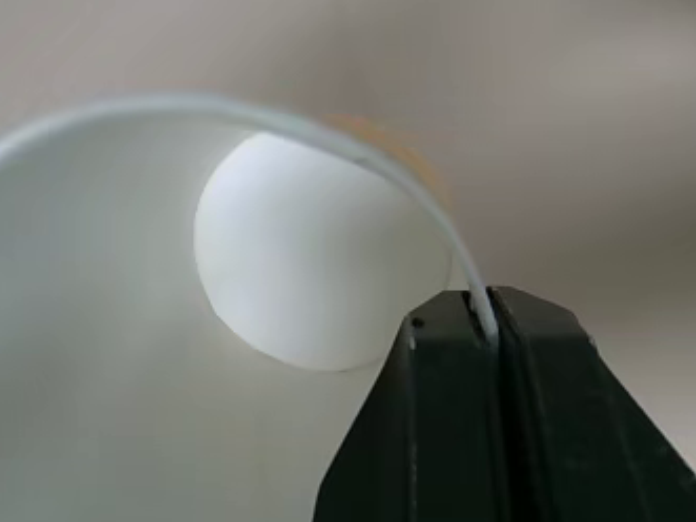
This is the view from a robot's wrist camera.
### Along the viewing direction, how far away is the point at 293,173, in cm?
14.9 centimetres

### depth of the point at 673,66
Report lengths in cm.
27.5 centimetres

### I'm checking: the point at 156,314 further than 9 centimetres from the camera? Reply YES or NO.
YES

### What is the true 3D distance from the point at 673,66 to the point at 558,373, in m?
0.237 metres

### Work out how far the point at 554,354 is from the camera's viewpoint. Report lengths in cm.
7.3 centimetres

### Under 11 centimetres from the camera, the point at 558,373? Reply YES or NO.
YES

